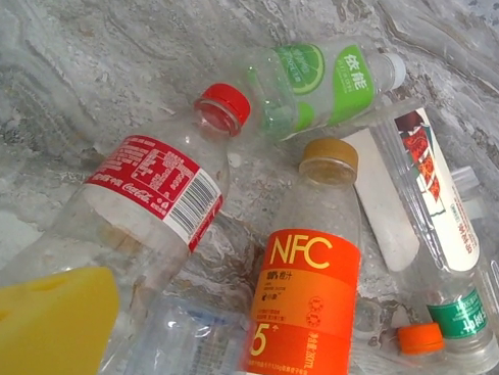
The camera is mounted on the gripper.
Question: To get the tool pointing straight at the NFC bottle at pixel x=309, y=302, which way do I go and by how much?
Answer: 2 millimetres left / 94 millimetres down

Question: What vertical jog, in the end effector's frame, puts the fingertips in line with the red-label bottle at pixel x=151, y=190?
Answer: 25 millimetres down

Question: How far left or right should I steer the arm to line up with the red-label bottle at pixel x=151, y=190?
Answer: 72 millimetres left

